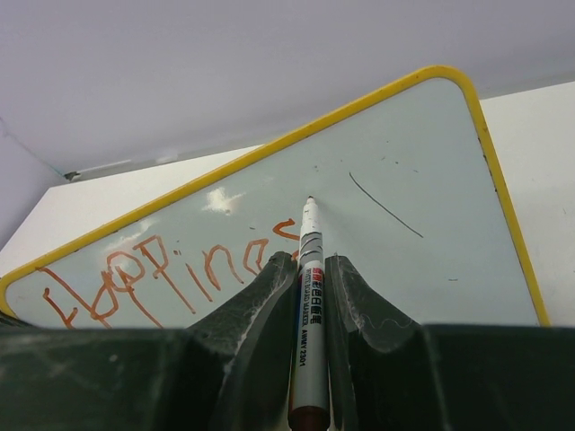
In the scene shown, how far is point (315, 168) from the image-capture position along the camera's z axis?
0.678ft

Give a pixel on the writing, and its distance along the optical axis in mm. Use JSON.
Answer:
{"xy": [165, 269], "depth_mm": 235}

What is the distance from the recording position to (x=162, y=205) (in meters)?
0.221

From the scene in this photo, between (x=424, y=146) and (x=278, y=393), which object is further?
(x=424, y=146)

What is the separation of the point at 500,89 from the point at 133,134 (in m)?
0.610

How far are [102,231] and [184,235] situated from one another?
4.6cm

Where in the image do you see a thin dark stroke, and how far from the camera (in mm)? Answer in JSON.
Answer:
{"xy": [385, 206], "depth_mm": 210}

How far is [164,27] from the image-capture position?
1.735 ft

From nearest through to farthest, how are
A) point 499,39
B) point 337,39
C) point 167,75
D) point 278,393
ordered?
1. point 278,393
2. point 499,39
3. point 337,39
4. point 167,75

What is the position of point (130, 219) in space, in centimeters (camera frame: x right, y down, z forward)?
(-8.7, 0.2, 22.5)

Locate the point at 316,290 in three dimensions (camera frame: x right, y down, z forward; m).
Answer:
(0.009, 0.023, 0.121)

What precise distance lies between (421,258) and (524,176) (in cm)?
21.7

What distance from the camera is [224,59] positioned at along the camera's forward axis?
54.6 cm

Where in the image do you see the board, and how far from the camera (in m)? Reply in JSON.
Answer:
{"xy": [427, 162], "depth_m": 0.200}

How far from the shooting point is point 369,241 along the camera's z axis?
8.58 inches

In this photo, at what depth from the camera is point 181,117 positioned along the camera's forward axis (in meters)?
0.665

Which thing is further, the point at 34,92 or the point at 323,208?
the point at 34,92

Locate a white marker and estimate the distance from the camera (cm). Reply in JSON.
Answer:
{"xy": [310, 269], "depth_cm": 13.4}

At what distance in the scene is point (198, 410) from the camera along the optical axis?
3.7 cm

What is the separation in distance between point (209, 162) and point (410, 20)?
0.364 metres

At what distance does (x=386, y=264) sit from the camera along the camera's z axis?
0.221m
